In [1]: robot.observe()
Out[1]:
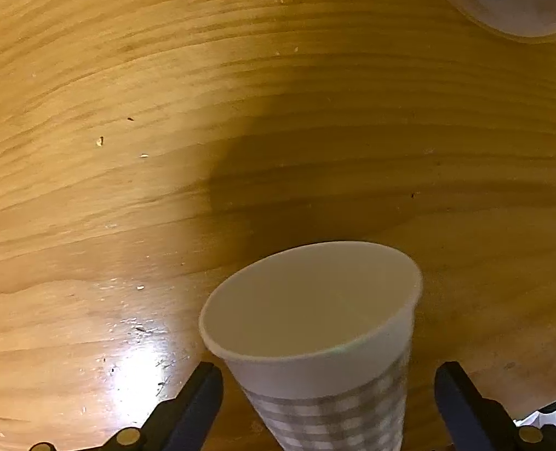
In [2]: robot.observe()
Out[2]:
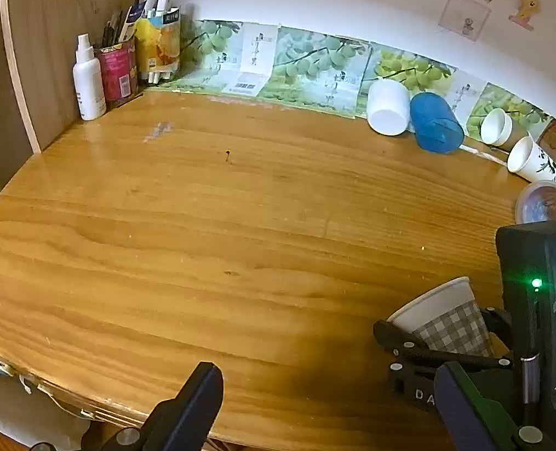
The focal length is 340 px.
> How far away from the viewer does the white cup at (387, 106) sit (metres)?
0.428
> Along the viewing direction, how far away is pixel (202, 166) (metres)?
0.369
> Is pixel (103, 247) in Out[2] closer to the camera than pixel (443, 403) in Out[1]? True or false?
false
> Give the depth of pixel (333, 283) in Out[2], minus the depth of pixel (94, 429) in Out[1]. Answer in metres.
0.125
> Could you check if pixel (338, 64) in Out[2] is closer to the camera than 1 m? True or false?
true
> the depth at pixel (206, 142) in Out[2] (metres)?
0.402
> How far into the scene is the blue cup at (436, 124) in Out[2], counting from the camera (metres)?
0.419
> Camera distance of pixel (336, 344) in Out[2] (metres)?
0.239
